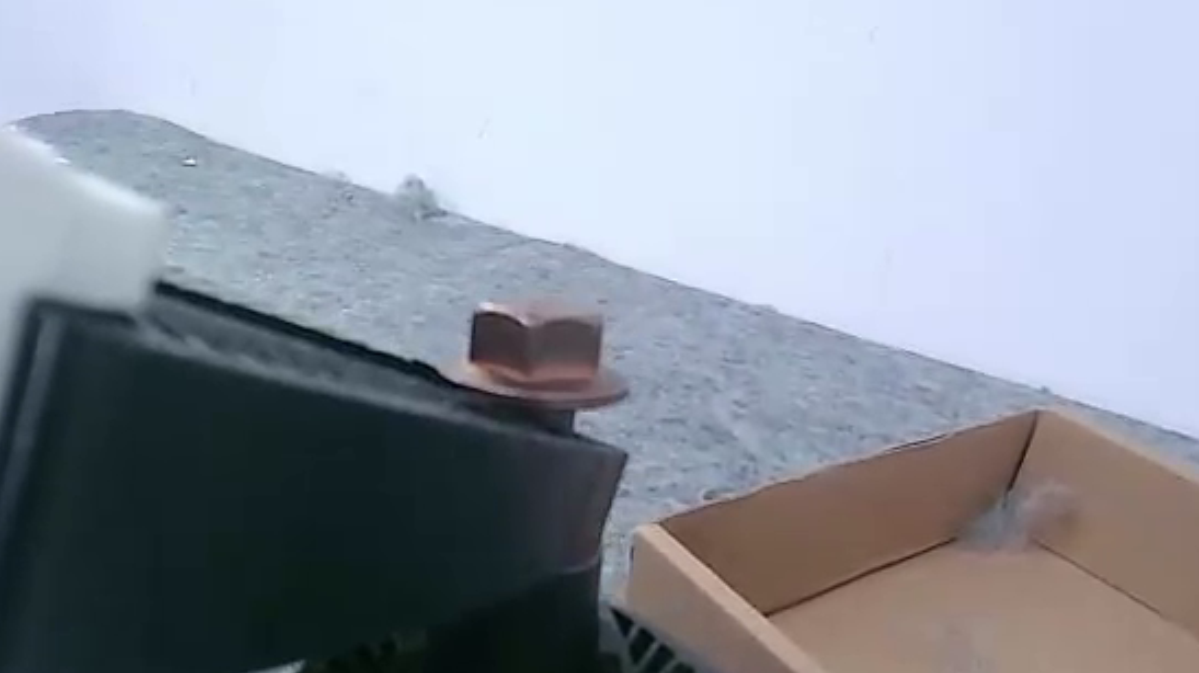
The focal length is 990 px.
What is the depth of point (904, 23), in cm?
39.5
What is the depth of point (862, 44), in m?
0.405
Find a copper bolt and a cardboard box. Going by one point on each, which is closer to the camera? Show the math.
Copper bolt: at (535, 351), depth ≈ 10.8 cm
Cardboard box: at (834, 588), depth ≈ 26.6 cm
Compare the depths: 10.8 < 26.6
Closer to the camera: copper bolt
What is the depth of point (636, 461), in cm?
32.2
